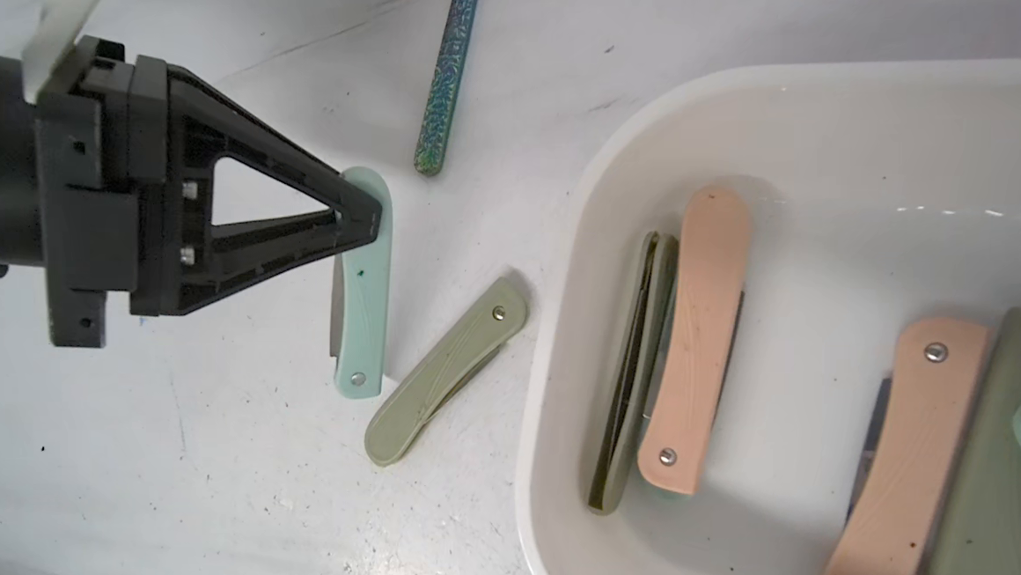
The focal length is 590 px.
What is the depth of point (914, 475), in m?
0.19
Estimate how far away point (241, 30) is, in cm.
34.3
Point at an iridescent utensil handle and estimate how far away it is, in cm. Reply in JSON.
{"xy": [454, 40], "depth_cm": 27.5}
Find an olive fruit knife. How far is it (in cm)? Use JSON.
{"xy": [450, 374], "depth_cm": 26.2}
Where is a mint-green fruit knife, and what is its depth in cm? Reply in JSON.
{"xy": [363, 296], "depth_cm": 25.2}
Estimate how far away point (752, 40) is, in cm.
22.5
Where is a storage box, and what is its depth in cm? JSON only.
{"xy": [540, 433], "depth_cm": 18.9}
